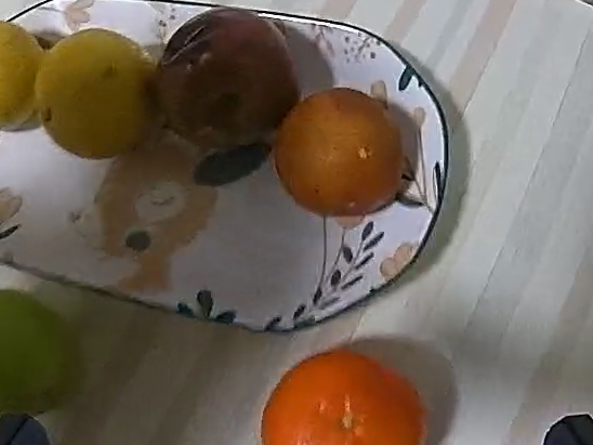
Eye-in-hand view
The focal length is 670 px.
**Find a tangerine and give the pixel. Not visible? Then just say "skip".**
[342, 429]

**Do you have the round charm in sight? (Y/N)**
N.

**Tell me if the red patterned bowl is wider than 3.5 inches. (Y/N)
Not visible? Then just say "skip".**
skip

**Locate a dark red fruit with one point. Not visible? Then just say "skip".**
[228, 93]

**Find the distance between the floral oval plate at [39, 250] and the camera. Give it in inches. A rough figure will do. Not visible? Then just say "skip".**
Somewhere near 12 inches.

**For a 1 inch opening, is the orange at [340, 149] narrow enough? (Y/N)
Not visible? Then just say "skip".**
N.

